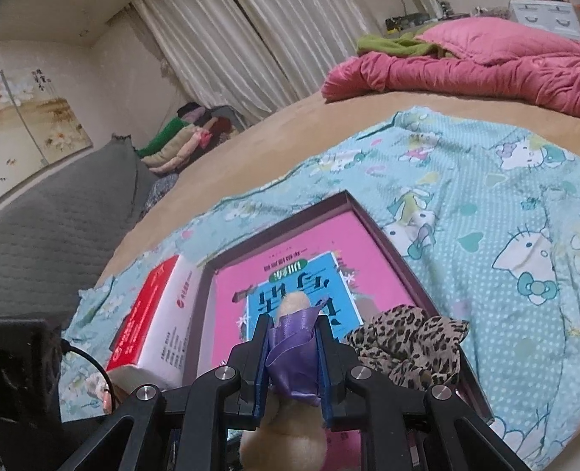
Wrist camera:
Question: If you measured from the camera, would the spot at 380,382 or the spot at 494,275 be closer?
Answer: the spot at 380,382

Question: Would you say the spot at 412,298 lies more than 25cm from where the camera is?
Answer: no

Question: Can you tell how far the spot at 503,179 is from the camera? Roughly is fine.
Answer: approximately 23cm

Question: Depth reading at the spot at 340,226? Roughly is fine.
Answer: approximately 32cm

Question: Give me the depth of the spot at 401,408. Roughly is fine.
Answer: approximately 6cm

Question: The spot at 241,196 is how far from the camera? Roughly is fine.
Answer: approximately 61cm

